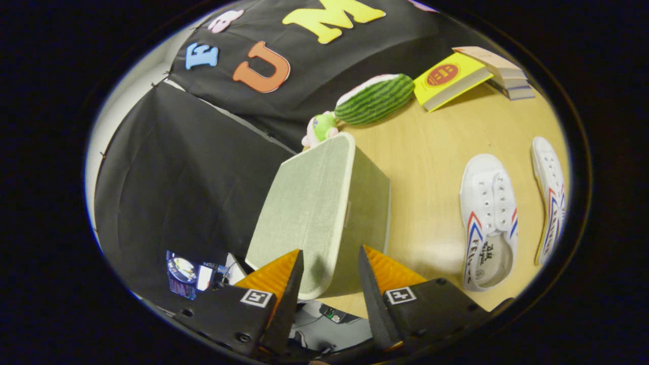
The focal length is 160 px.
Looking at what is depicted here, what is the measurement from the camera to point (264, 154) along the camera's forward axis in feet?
3.425

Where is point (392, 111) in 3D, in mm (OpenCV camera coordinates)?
(198, -262, 433)

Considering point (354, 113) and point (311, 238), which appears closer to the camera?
point (311, 238)

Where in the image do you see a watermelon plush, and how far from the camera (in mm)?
[374,99], 403 mm

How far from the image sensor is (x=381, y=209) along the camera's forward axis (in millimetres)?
275

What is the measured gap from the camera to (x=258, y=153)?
1016mm

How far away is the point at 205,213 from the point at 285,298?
1106 mm

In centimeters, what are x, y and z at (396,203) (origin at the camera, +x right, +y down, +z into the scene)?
(14.0, 4.4, 32.0)

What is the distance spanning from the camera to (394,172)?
366mm

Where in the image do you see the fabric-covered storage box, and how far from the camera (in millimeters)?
(314,208), 197 millimeters

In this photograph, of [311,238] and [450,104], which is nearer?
[311,238]

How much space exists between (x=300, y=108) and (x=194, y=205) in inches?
37.33

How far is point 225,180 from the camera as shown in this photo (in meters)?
0.901

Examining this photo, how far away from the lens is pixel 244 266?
0.862 m

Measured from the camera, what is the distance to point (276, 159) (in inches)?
43.41

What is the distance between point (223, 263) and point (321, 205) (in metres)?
1.255

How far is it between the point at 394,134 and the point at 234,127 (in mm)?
960

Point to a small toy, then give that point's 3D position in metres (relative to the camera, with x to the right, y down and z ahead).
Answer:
(320, 129), at (-0.031, -0.234, 0.577)

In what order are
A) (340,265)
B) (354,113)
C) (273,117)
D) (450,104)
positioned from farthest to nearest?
(273,117) → (354,113) → (450,104) → (340,265)

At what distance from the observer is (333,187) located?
19.2 cm

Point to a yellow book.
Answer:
[449,81]
